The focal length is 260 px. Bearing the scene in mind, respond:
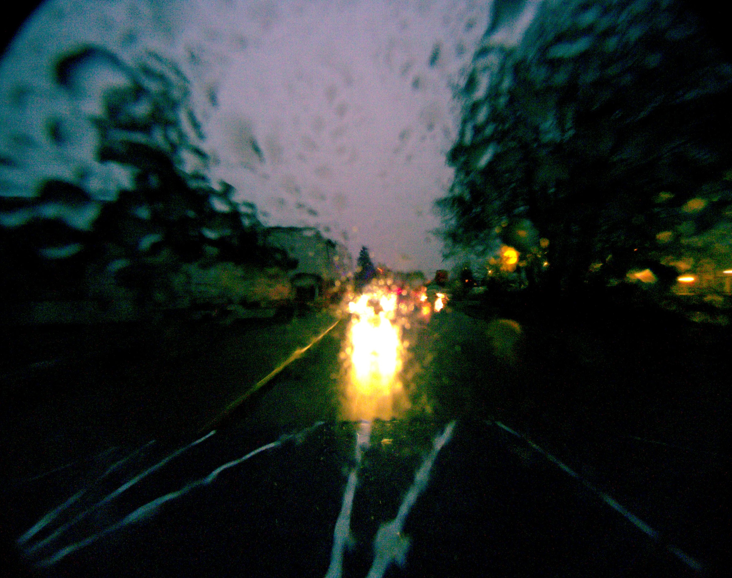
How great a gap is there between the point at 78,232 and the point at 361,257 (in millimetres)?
63655

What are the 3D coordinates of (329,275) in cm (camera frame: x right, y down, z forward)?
(-551, -236, 3751)

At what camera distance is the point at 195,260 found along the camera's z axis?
48.1 feet

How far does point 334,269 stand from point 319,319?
91.5 ft

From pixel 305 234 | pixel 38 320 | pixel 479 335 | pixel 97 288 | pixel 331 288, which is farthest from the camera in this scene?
pixel 331 288

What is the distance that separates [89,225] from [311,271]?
1893 centimetres

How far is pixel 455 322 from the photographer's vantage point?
12.8m

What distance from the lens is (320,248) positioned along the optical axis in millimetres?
32911

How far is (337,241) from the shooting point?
45.8 metres

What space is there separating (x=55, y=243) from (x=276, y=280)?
46.1ft

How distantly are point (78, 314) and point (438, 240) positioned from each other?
58.1 feet

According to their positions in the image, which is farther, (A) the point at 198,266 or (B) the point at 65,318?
(A) the point at 198,266

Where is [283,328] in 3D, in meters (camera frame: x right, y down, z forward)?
(-3.60, 1.58, 10.94)

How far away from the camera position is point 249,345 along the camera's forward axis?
7681mm

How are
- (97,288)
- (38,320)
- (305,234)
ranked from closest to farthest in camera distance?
(38,320) → (97,288) → (305,234)

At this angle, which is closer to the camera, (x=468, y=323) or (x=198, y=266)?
(x=468, y=323)

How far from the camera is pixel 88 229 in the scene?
13.8 m

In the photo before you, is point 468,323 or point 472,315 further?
point 472,315

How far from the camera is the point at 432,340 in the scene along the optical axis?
27.3 ft

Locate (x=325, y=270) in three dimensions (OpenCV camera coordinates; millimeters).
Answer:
(-5727, -2891, 34812)

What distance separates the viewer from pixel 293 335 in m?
9.52

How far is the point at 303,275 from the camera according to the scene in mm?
31728

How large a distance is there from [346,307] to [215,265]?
443 inches
